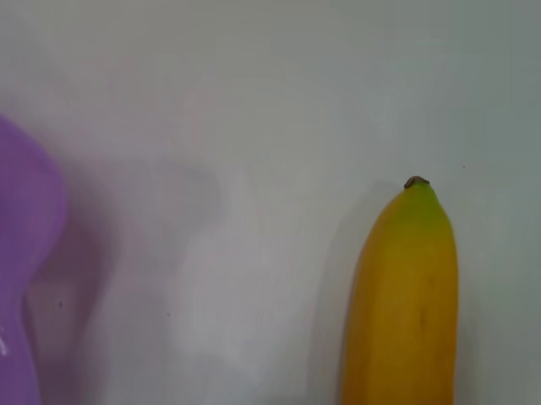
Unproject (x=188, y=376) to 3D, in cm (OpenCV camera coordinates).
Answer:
(-3.4, 6.7, 19.9)

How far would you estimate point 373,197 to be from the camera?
224 millimetres

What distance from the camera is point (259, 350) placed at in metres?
0.203

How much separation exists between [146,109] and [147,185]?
0.037 meters

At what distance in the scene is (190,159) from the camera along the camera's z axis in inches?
8.99

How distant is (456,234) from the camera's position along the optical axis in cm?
22.0

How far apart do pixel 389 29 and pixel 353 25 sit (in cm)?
1.7

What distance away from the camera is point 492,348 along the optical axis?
0.674 feet

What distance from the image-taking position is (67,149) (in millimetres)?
229

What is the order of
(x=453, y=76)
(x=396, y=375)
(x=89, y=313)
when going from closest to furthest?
(x=396, y=375)
(x=89, y=313)
(x=453, y=76)

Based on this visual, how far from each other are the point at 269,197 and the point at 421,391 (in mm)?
101

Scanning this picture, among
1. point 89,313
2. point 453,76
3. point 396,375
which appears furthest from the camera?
point 453,76

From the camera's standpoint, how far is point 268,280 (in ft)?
0.694

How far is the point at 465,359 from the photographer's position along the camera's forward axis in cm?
20.4

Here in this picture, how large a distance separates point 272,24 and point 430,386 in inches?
7.05

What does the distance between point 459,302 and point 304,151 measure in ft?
0.300

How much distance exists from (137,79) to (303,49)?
0.080 metres

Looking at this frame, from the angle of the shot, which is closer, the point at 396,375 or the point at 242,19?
the point at 396,375

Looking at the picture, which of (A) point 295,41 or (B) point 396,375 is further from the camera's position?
(A) point 295,41

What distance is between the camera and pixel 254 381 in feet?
0.653

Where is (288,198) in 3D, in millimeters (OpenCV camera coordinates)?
(5, -2, 223)

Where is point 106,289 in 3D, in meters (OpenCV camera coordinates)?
(-0.069, 0.035, 0.209)

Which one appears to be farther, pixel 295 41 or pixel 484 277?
pixel 295 41
